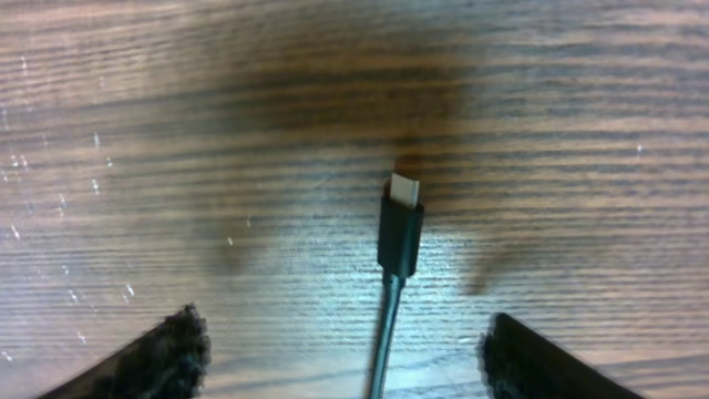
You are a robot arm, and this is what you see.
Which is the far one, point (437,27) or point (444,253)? Checking point (437,27) against point (444,253), the farther from the camera turns out to be point (444,253).
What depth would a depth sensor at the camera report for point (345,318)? The photo places point (345,318) at a depth of 12.1 cm.
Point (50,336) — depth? From the lens, point (50,336) is about 13.6 cm away.
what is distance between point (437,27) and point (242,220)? Taking depth into account, point (437,27) and point (242,220) are 7.6 cm apart.
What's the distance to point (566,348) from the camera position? From the lens, point (566,348) is about 11.9 cm away.
